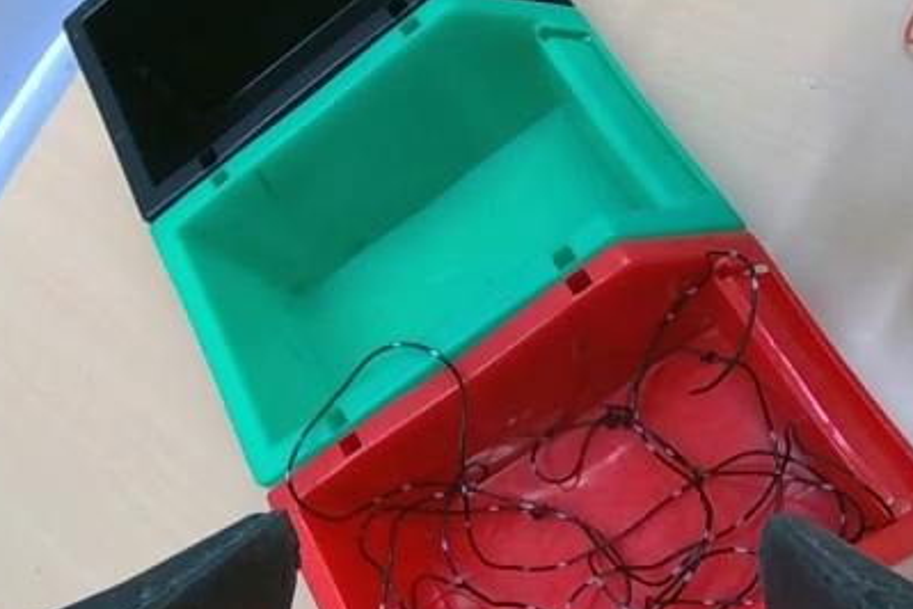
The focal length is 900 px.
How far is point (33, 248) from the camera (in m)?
0.459
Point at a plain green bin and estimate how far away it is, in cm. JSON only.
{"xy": [486, 149], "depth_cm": 36.7}
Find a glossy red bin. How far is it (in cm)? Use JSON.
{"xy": [561, 360], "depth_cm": 28.3}
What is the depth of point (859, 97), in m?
0.335
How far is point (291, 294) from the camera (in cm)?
38.3
